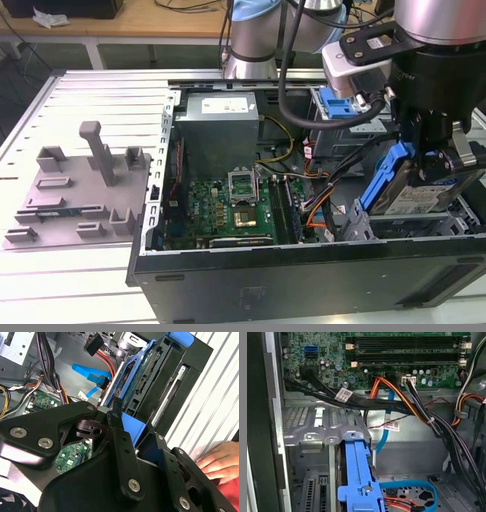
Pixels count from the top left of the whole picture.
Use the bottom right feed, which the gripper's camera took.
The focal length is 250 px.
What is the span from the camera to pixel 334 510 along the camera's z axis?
0.23m

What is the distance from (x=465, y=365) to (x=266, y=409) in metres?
0.27

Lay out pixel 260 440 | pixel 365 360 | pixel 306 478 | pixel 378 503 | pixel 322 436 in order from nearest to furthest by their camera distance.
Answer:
pixel 378 503 → pixel 260 440 → pixel 322 436 → pixel 365 360 → pixel 306 478

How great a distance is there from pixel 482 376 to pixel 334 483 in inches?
10.74

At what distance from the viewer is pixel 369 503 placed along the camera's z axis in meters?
0.14

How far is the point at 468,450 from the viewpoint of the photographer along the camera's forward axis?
0.991 feet

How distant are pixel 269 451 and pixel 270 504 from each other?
0.156 ft

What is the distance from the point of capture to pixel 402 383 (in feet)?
1.06

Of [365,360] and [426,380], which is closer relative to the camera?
[365,360]

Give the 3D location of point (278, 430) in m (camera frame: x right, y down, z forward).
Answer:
(-0.068, 0.006, 0.184)

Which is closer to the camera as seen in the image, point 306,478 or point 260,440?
point 260,440

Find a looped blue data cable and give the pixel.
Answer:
[434, 497]

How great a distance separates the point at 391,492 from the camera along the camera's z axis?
14.37 inches

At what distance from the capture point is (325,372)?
323 millimetres

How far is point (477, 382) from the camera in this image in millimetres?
370

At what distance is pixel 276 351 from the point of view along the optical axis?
174mm

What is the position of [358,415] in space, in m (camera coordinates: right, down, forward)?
(-0.009, -0.008, 0.288)

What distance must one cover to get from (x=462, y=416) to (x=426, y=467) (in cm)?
11.3
